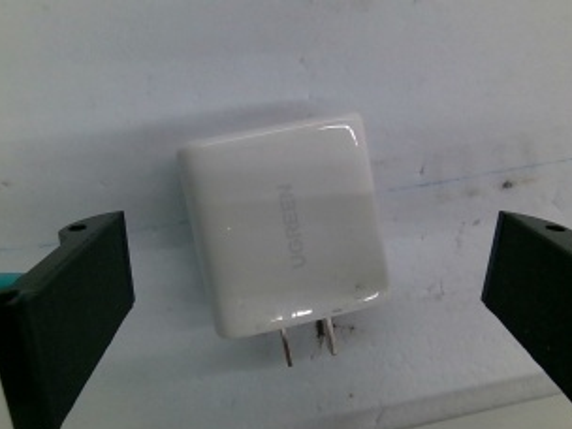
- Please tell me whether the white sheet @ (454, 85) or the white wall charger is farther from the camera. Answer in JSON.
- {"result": "white sheet"}
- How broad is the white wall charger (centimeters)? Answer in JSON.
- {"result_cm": 4.4}
